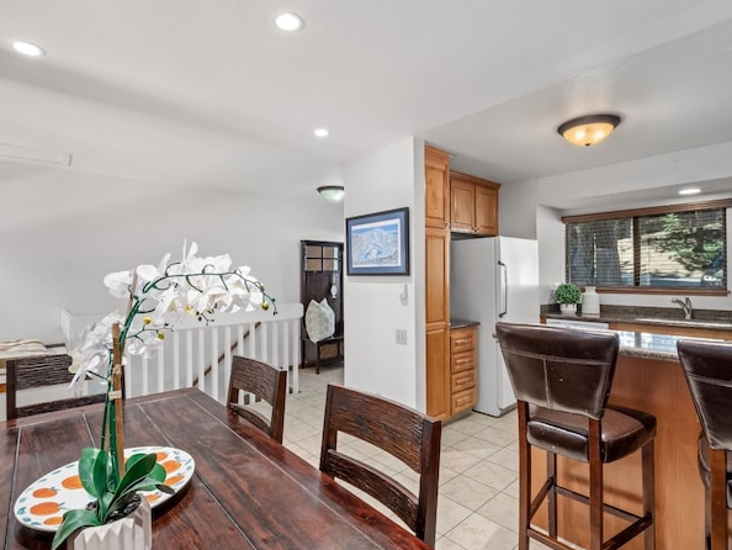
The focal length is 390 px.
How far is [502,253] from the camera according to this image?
3.64 metres

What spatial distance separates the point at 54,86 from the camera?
223cm

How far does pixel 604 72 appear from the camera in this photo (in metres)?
2.14

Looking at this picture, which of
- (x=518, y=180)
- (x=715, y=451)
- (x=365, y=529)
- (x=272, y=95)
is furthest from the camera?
(x=518, y=180)

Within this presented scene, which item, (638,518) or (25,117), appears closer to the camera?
(638,518)

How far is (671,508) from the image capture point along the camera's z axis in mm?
1662

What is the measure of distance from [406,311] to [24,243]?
3.79 metres

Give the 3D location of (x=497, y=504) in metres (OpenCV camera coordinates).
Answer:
(0.76, 1.33, 2.28)

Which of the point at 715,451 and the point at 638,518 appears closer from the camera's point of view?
the point at 715,451

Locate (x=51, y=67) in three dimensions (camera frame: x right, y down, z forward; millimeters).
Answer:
(-1653, -1089, 2013)

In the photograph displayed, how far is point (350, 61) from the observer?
1991 millimetres

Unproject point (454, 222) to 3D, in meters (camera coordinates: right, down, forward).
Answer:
(0.88, -0.53, 3.94)

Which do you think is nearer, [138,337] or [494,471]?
[138,337]

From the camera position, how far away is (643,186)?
368cm

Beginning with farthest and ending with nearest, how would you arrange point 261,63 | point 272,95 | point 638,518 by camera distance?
point 272,95 → point 261,63 → point 638,518

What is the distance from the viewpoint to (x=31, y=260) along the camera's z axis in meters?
3.82

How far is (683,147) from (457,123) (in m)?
2.13

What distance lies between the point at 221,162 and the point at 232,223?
146 centimetres

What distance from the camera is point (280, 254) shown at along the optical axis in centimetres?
560

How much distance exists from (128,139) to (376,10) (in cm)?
248

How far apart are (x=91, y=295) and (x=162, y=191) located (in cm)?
139

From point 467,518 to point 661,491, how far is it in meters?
0.94

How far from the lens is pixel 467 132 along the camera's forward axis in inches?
117
